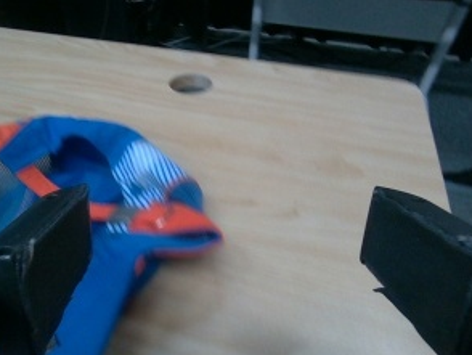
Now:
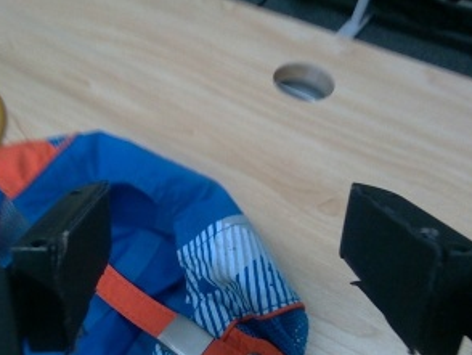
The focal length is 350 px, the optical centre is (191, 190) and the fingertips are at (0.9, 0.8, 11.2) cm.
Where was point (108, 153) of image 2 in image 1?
[56, 127]
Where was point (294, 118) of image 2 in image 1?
[188, 105]
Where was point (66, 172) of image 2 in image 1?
[29, 138]
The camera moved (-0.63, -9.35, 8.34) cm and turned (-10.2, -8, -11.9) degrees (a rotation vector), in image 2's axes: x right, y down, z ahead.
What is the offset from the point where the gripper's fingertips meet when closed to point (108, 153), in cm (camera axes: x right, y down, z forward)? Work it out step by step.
Same point in image 1: (56, 127)
Lens distortion: small
Without the rotation = (56, 127) rotated by (10.2, 8, 11.9) degrees = (126, 42)
Disparity in y = 42 − 153 = -111 px
Pixels from centre = 42 − 190 = -148 px
Depth = (focal length × move down − pixels from centre × move ahead) / disparity = (350 × (-9.35) − (-148) × 8.34) / (-111) = (-3272.5 − (-1234.32)) / (-111) = -2038.18 / (-111) = 18.4 cm
Right of the camera = (x − centre x) × depth / focal length = (108 − 191) × 18.4 / 350 = -4.4 cm
Down from the camera = (y − centre y) × depth / focal length = (153 − 190) × 18.4 / 350 = -1.9 cm
From the fingertips = (right, down, depth) − fingertips = (-4.4, -1.9, 18.4) − (0.9, 0.8, 11.2) = (-5.3, -2.7, 7.2) cm
Is that point where the fingertips would close? no
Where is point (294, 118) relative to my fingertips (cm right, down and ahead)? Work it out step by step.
Same point in image 1: (188, 105)
Lens distortion: small
Without the rotation = (188, 105) rotated by (10.2, 8, 11.9) degrees = (264, 41)
Disparity in y = 41 − 118 = -77 px
Pixels from centre = 41 − 190 = -149 px
Depth = (focal length × move down − pixels from centre × move ahead) / disparity = (350 × (-9.35) − (-149) × 8.34) / (-77) = (-3272.5 − (-1242.66)) / (-77) = -2029.84 / (-77) = 26.4 cm
Right of the camera = (x − centre x) × depth / focal length = (294 − 191) × 26.4 / 350 = 7.8 cm
Down from the camera = (y − centre y) × depth / focal length = (118 − 190) × 26.4 / 350 = -5.4 cm
From the fingertips = (right, down, depth) − fingertips = (7.8, -5.4, 26.4) − (0.9, 0.8, 11.2) = (6.9, -6.2, 15.2) cm
Is that point where the fingertips would close? no
